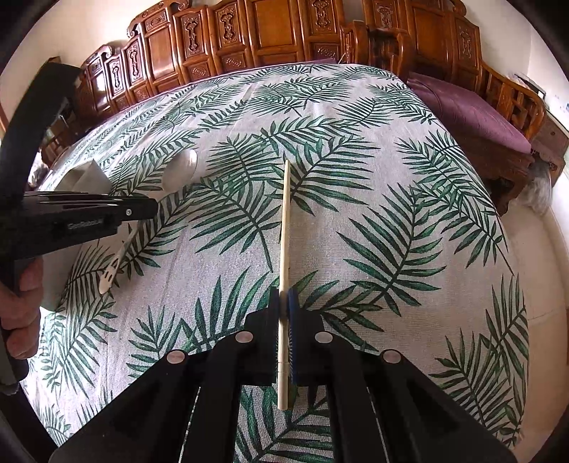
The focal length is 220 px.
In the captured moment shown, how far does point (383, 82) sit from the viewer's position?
12.56 inches

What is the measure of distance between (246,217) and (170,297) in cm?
8.3

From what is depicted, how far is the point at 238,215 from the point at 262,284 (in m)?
0.063

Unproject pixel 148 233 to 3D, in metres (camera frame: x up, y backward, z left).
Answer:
(0.007, -0.176, 0.124)

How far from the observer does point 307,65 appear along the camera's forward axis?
0.380m

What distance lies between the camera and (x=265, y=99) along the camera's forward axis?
0.983ft

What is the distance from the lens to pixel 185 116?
1.043 feet

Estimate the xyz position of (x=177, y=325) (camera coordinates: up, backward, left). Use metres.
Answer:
(-0.057, -0.127, 0.070)

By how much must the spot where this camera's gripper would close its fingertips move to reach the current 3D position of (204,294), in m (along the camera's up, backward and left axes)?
(0.001, -0.008, 0.054)

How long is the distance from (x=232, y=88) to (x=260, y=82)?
59 millimetres

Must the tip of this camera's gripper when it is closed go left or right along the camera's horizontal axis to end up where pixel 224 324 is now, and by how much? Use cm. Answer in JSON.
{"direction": "left", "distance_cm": 3.7}

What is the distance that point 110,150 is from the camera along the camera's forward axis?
33.0 centimetres

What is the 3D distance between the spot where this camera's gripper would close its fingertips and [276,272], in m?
0.020

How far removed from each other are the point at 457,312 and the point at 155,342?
0.670ft

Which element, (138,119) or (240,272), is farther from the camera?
(138,119)

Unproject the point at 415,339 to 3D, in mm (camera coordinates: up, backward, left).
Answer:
(-58, -103, -78)

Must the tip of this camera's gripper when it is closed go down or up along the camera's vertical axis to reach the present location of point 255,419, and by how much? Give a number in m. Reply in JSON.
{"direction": "down", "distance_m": 0.063}

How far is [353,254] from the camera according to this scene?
139 millimetres

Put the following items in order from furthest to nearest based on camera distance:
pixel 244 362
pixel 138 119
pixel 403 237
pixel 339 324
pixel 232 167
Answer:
pixel 138 119
pixel 232 167
pixel 403 237
pixel 339 324
pixel 244 362

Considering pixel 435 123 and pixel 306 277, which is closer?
pixel 306 277

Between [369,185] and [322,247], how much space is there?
0.074 metres

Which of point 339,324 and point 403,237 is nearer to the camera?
point 339,324

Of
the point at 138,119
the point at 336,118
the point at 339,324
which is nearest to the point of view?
the point at 339,324

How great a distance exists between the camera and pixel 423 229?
14.1cm

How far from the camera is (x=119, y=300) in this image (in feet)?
0.464

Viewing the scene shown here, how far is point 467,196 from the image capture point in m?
0.150

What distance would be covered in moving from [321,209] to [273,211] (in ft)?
0.120
